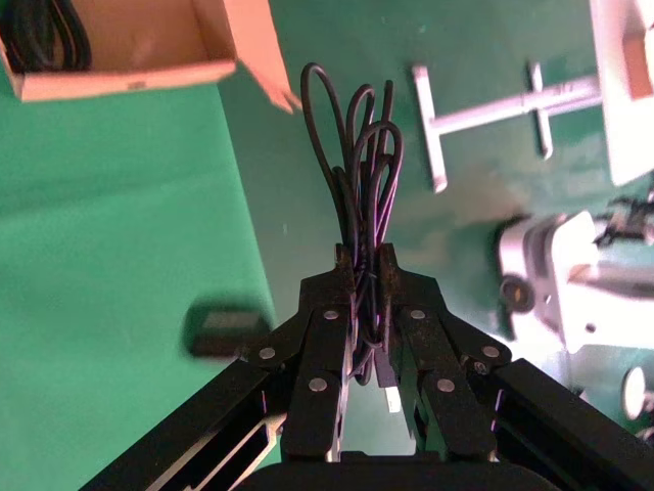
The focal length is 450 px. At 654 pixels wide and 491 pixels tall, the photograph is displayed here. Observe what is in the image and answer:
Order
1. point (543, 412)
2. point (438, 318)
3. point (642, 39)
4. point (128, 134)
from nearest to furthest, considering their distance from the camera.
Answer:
point (543, 412), point (438, 318), point (128, 134), point (642, 39)

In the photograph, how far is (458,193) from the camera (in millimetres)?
1675

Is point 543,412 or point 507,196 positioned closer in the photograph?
point 543,412

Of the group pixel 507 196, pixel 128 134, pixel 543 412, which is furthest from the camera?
pixel 507 196

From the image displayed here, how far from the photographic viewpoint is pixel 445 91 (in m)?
1.647

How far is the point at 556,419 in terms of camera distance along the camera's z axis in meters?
0.081

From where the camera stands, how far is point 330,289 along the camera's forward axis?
0.126 metres

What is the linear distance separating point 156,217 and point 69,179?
7.9 cm

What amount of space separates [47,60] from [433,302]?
396mm

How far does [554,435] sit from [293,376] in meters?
0.055

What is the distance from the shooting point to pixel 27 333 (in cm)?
36.4

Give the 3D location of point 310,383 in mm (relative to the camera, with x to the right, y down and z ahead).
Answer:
(-3, 28, 90)

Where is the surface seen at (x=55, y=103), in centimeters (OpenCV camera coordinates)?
(-23.0, -12.0, 38.0)

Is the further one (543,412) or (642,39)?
(642,39)

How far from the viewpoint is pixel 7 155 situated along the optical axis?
14.15 inches

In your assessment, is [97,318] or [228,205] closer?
[97,318]

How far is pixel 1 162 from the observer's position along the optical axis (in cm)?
35.7

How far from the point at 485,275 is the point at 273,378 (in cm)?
178.8

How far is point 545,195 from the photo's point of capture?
206.3cm

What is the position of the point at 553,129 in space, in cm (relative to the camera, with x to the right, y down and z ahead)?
(108.5, -55.7, 211.3)

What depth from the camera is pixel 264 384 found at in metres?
0.095

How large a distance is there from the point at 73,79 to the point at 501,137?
1798 mm

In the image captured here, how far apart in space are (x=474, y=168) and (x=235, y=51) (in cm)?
146.5
